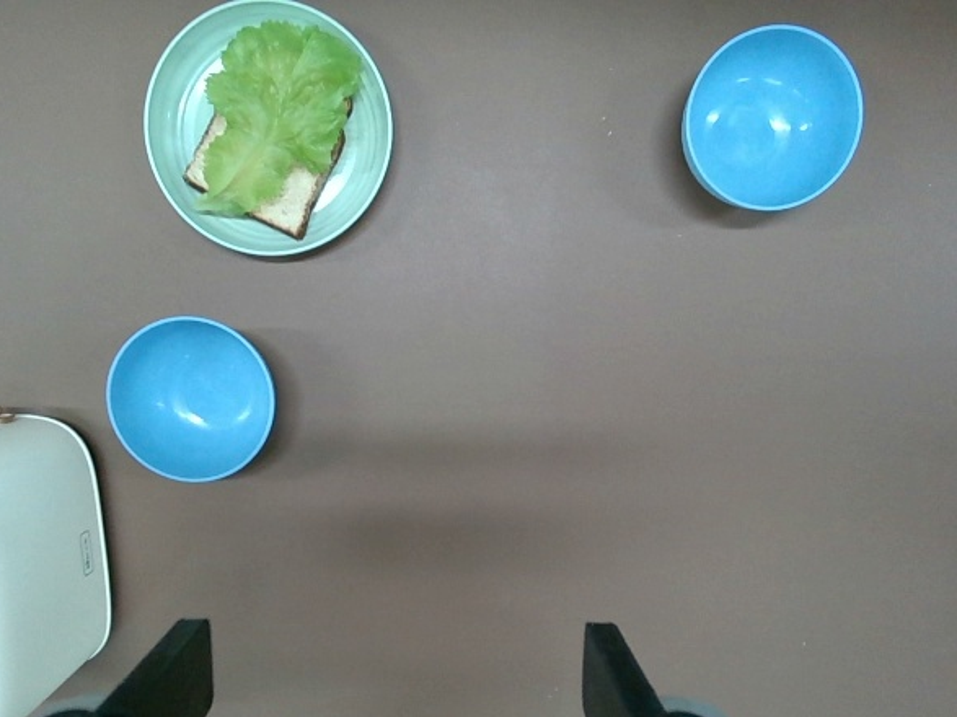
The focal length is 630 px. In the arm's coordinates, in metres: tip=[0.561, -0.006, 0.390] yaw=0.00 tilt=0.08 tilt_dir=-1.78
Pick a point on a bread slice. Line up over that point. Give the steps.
Bread slice: at (289, 212)
Where the gripper would land: (435, 396)
Gap right in the image ≈ -0.115 m
Gap up in the image ≈ 0.157 m
Image right, in the arm's axes = (cos(yaw), sin(yaw)) = (cos(0.00), sin(0.00)) = (1.000, 0.000)
Image up, in the arm's axes = (-sin(yaw), cos(yaw)) = (0.000, 1.000)
Move = gap right × image right + gap up × image up = -0.115 × (1.000, 0.000) + 0.157 × (0.000, 1.000) = (-0.115, 0.157) m
Goal = tip + move = (0.561, -0.006) + (-0.115, 0.157) = (0.446, 0.151) m
Length of the move = √((-0.115)² + 0.157²) = 0.195 m
Lined up before moving (within 0.02 m)? 0.195 ≥ 0.02, so no
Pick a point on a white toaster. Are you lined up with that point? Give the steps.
White toaster: at (13, 611)
Where the gripper would land: (435, 396)
Gap right in the image ≈ -0.300 m
Gap up in the image ≈ -0.127 m
Image right, in the arm's axes = (cos(yaw), sin(yaw)) = (cos(0.00), sin(0.00)) = (1.000, 0.000)
Image up, in the arm's axes = (-sin(yaw), cos(yaw)) = (0.000, 1.000)
Move = gap right × image right + gap up × image up = -0.300 × (1.000, 0.000) + (-0.127) × (0.000, 1.000) = (-0.300, -0.127) m
Goal = tip + move = (0.561, -0.006) + (-0.300, -0.127) = (0.261, -0.133) m
Length of the move = √((-0.300)² + (-0.127)²) = 0.326 m
Lined up (within 0.02 m)? 0.326 ≥ 0.02, so no
